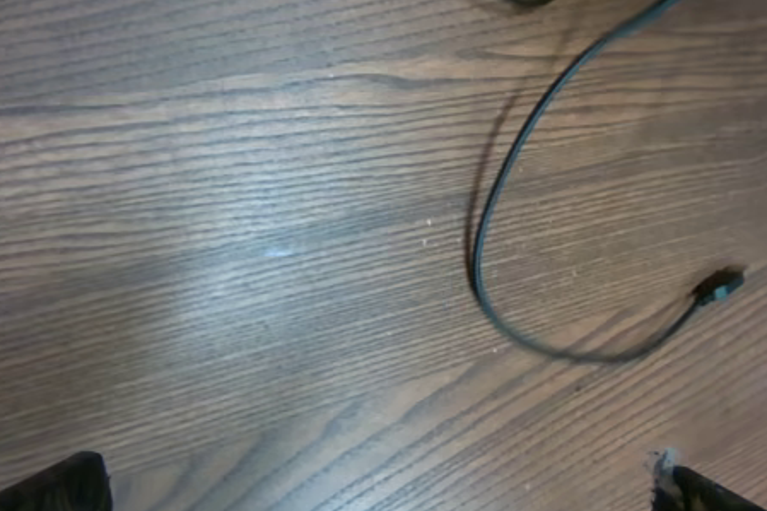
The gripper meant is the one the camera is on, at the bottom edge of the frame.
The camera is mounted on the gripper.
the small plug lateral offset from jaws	8.9 in right
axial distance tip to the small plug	10.6 in
